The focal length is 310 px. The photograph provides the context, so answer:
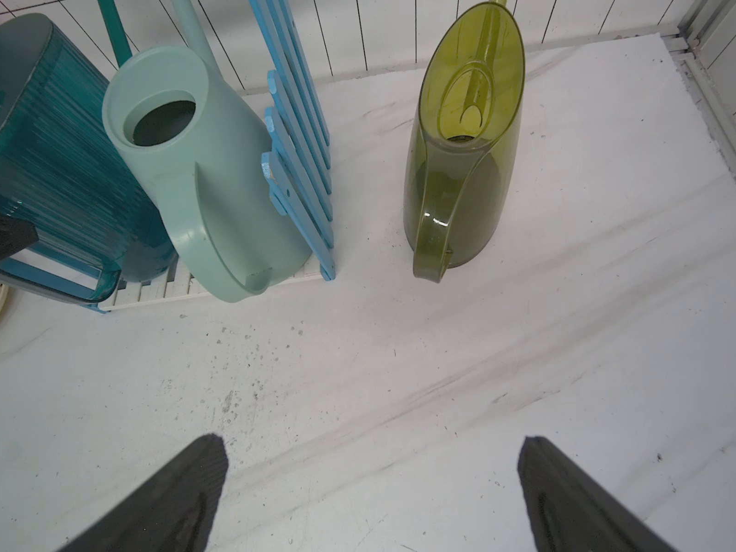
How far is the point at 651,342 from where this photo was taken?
10.97 inches

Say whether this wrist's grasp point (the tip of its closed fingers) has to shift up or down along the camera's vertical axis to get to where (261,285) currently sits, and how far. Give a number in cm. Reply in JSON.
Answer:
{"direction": "up", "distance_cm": 4.3}

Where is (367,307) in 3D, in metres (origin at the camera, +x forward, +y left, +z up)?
(0.336, 0.000, -0.031)

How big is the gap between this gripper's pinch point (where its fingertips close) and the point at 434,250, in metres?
0.154

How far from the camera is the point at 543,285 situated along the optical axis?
1.027 feet

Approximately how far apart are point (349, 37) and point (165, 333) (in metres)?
0.456

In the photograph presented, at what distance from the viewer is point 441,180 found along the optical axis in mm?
214

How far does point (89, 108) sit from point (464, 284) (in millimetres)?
383

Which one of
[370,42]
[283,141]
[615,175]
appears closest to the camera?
[283,141]

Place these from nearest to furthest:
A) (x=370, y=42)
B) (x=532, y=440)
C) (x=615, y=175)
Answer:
(x=532, y=440) < (x=615, y=175) < (x=370, y=42)

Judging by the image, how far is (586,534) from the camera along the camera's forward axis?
68mm

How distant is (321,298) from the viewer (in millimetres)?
349

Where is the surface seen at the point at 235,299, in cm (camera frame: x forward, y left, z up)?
(25.2, 10.6, -1.8)

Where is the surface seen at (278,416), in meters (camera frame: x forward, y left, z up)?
(0.309, 0.089, -0.130)

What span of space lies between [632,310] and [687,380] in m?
0.066

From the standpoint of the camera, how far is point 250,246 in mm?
265

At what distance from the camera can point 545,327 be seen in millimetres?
298

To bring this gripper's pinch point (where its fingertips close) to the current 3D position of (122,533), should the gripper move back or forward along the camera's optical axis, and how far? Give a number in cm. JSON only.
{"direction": "back", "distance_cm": 3.6}

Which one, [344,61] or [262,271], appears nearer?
[262,271]

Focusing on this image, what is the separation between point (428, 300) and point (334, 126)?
27.5 centimetres

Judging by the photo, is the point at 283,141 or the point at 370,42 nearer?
the point at 283,141

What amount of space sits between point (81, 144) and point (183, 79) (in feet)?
0.452

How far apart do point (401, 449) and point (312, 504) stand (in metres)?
0.091

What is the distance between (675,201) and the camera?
0.323 meters

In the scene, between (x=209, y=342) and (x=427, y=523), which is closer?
(x=427, y=523)

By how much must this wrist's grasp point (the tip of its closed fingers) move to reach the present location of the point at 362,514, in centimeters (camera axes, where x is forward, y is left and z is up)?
(17.2, 0.7, -14.1)

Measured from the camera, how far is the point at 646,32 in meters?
0.431
